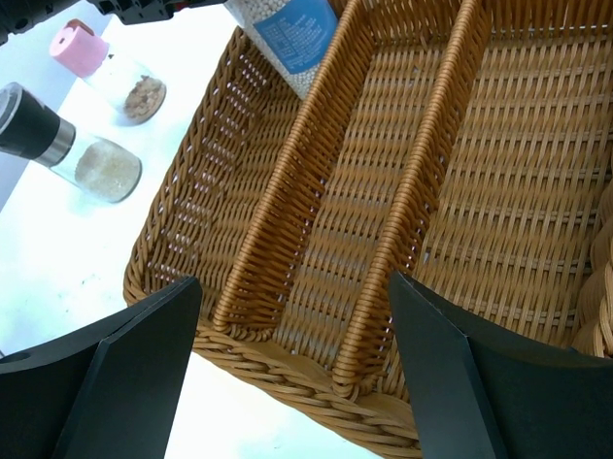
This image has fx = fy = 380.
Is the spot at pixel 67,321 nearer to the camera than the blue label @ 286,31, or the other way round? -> the blue label @ 286,31
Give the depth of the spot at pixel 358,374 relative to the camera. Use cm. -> about 19.3 centimetres
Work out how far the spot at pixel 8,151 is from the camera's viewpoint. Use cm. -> about 33.4 centimetres
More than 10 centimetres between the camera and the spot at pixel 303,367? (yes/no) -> yes
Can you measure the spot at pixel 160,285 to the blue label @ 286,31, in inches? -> about 8.1 inches
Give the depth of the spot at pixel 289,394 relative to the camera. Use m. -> about 0.190 metres
